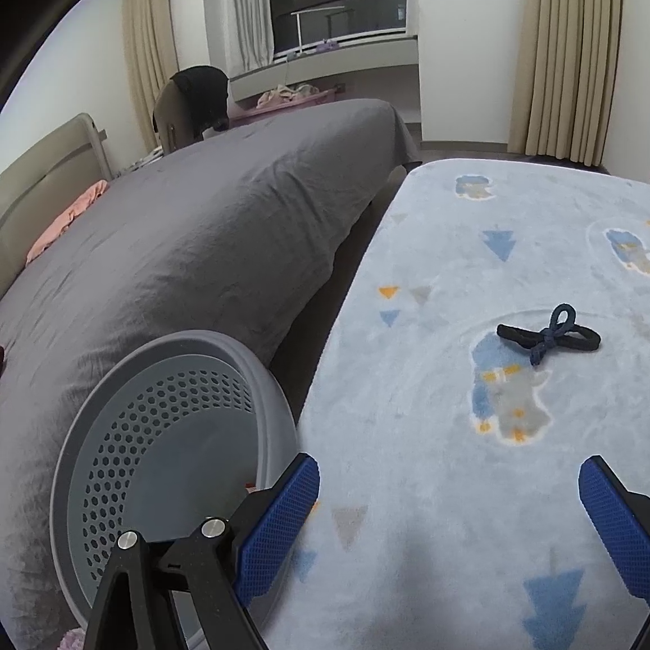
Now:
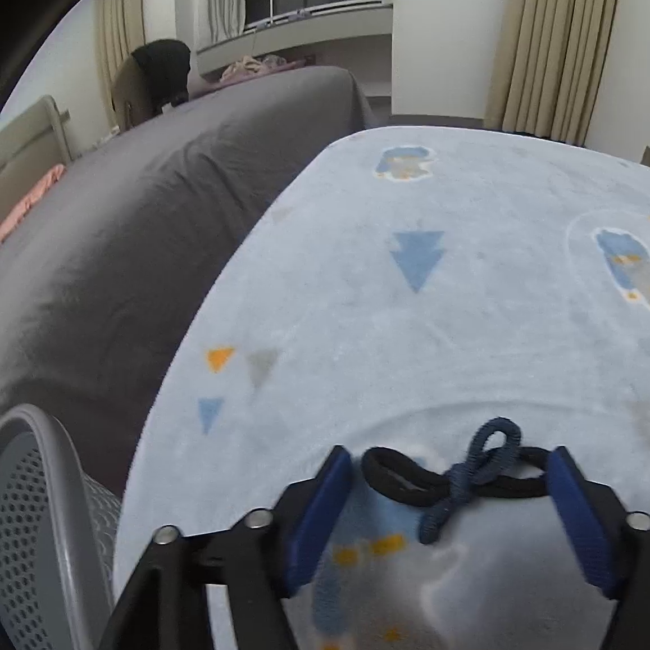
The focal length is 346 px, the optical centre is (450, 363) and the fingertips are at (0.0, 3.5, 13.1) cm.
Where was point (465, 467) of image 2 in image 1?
[549, 328]
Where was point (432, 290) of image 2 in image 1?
[513, 261]
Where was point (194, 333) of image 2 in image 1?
[363, 280]
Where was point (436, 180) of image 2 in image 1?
[499, 199]
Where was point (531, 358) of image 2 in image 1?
[572, 293]
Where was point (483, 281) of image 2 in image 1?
[541, 257]
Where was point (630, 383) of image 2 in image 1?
[629, 307]
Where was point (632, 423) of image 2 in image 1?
[632, 324]
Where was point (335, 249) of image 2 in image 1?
[448, 239]
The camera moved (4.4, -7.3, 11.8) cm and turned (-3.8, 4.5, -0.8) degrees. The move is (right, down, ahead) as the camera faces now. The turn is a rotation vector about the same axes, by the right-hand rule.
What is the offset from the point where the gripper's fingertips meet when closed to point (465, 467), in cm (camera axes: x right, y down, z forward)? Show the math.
Same point in image 1: (549, 328)
Lens distortion: small
Corrected for the turn = (549, 328) rotated by (3.8, -4.5, 0.8) degrees = (522, 307)
Shift in y = 307 − 467 = -160 px
Pixels from centre = 307 − 363 = -56 px
Depth = (focal length × move down − pixels from centre × move ahead) / shift = (346 × (-7.3) − (-56) × 11.8) / (-160) = (-2525.8 − (-660.8)) / (-160) = -1865 / (-160) = 11.7 cm
Right of the camera = (x − centre x) × depth / focal length = (465 − 450) × 11.7 / 346 = 0.5 cm
Down from the camera = (y − centre y) × depth / focal length = (467 − 363) × 11.7 / 346 = 3.5 cm
Offset = (right, down, depth) − fingertips = (0.5, 3.5, 11.7) − (0.0, 3.5, 13.1) = (0.5, 0.0, -1.4) cm
Between the fingers? yes
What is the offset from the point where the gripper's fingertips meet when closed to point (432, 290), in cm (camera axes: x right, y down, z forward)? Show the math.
Same point in image 1: (513, 261)
Lens distortion: too large to triangulate
Depth ≈ 17.6 cm
Right of the camera = (x − centre x) × depth / focal length = (432 − 450) × 17.6 / 346 = -0.9 cm
Down from the camera = (y − centre y) × depth / focal length = (290 − 363) × 17.6 / 346 = -3.7 cm
Offset = (right, down, depth) − fingertips = (-0.9, -3.7, 17.6) − (0.0, 3.5, 13.1) = (-0.9, -7.2, 4.5) cm
Between the fingers? no
